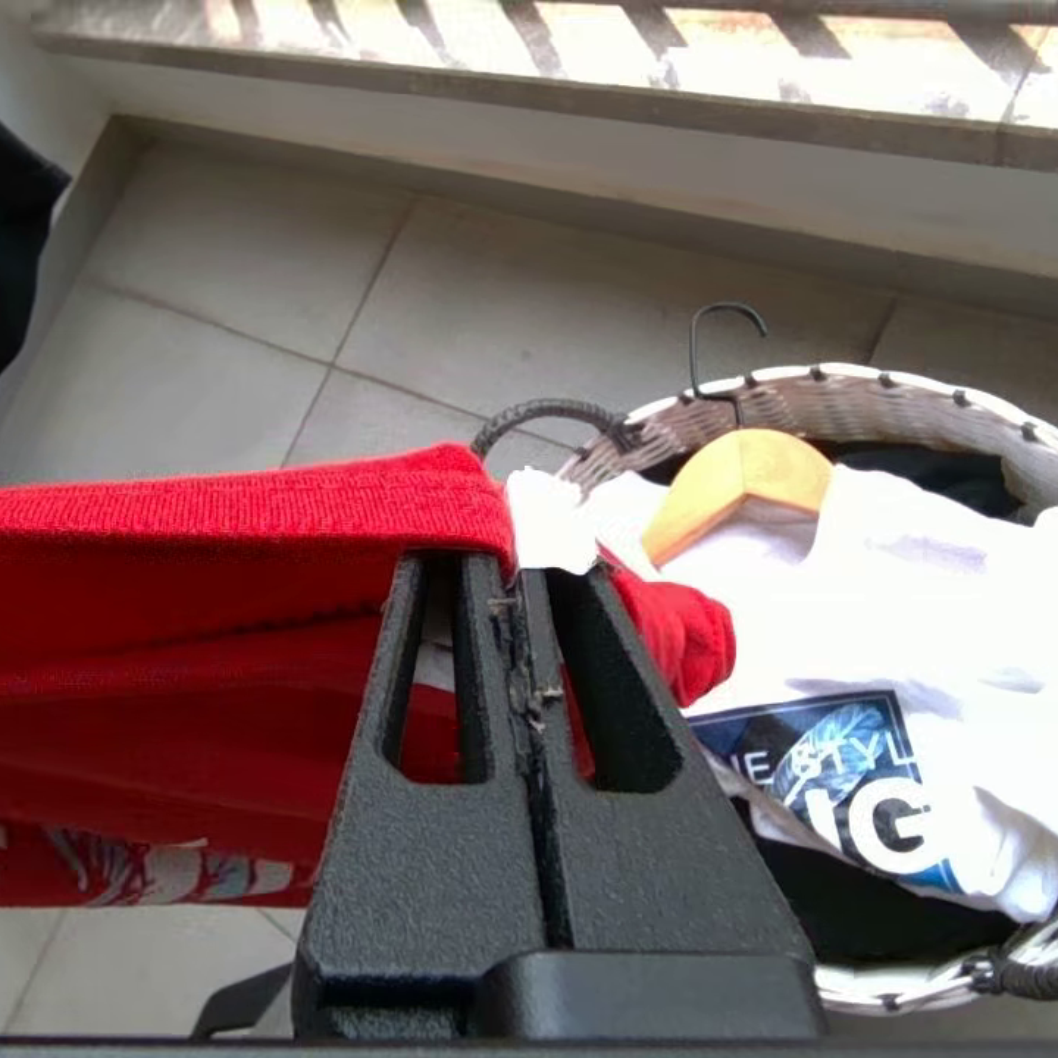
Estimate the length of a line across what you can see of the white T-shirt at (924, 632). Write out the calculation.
True span ~ 20.0 cm
Edges: (899, 879), (939, 496)
Apparent span = sqrt((939 - 899)**2 + (879 - 496)**2) = 385 px
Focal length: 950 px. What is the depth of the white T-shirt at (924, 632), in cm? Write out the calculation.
Distance from the camera = focal length * true span / apparent span = 950 * 20.0 / 385 = 49.4 cm
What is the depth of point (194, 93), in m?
1.27
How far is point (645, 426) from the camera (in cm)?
62.9
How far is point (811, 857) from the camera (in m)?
0.51
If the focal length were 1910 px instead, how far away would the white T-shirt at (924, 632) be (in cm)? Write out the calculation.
Distance from the camera = focal length * true span / apparent span = 1910 * 20.0 / 385 = 99.2 cm
